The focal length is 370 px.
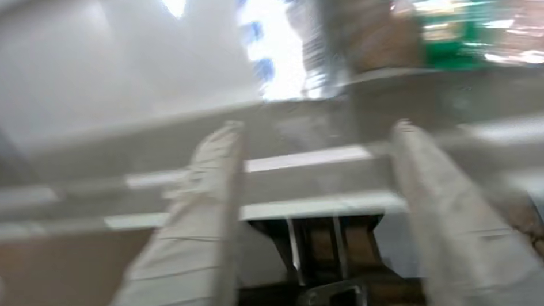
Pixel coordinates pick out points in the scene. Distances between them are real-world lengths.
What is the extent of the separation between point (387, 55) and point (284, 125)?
14.0cm

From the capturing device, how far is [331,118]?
1.347ft

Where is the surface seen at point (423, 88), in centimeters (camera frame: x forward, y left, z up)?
(39.8, -16.5, 7.0)

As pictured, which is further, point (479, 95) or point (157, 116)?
point (157, 116)

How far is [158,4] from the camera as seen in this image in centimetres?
46.4

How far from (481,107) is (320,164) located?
16.1 centimetres

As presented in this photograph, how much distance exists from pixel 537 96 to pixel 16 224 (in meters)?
0.576

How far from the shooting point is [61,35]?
1.754 feet

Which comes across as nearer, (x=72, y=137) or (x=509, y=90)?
(x=509, y=90)

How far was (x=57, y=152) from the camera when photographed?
58.6 cm

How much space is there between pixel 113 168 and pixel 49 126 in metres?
0.257

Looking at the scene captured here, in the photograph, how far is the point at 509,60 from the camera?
1.218 ft

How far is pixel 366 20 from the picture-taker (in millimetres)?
402

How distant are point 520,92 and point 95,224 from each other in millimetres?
447

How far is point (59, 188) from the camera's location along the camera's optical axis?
0.487 meters

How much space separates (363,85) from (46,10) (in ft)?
1.430

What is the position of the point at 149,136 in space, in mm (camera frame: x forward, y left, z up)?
(533, 173, 24)

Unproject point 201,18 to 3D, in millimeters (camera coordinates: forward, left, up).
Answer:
(460, 87, 165)

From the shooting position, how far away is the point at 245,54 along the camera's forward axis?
0.472 m

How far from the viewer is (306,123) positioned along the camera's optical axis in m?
0.417
